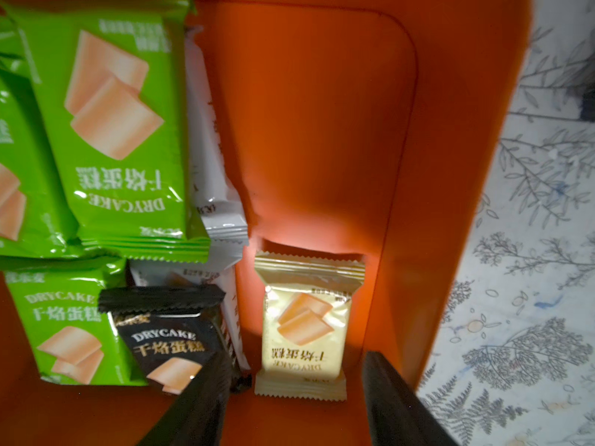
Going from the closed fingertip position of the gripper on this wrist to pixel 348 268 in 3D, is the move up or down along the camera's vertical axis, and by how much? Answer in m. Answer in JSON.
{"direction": "up", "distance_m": 0.030}

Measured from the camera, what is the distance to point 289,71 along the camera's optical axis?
0.101 m

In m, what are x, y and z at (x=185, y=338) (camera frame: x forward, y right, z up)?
(0.110, -0.049, -0.047)

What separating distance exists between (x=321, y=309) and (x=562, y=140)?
0.128 m

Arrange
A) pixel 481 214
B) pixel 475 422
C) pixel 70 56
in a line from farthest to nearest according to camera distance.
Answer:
pixel 475 422
pixel 481 214
pixel 70 56

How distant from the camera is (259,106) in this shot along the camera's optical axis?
0.106 m

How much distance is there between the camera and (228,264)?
0.117 meters

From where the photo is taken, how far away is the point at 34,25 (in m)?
0.069

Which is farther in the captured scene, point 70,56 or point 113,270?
point 113,270

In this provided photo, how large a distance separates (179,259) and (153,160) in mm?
36

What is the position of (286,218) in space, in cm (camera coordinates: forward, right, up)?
(12.5, -0.5, 0.2)

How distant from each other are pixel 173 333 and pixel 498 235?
16.1 cm

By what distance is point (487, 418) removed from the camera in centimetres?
17.8

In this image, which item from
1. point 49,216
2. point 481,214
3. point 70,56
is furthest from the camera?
point 481,214

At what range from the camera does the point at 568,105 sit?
10.5 centimetres

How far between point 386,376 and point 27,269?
0.469 ft

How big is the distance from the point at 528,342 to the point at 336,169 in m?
0.156

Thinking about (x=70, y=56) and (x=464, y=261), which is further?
(x=464, y=261)

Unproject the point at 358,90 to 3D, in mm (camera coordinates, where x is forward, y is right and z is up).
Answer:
(103, 25, 51)

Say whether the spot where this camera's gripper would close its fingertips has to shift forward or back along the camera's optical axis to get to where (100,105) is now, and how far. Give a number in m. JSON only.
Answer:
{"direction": "back", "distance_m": 0.018}

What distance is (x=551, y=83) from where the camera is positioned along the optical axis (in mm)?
102

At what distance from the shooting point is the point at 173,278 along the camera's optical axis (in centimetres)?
11.6

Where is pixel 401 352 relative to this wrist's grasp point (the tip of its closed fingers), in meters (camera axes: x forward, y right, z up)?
(0.003, 0.041, 0.003)

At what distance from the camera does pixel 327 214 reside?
12.3 centimetres

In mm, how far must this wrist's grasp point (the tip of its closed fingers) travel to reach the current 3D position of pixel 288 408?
67

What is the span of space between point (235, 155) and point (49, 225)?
2.99 inches

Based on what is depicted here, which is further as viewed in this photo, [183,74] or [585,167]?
[585,167]
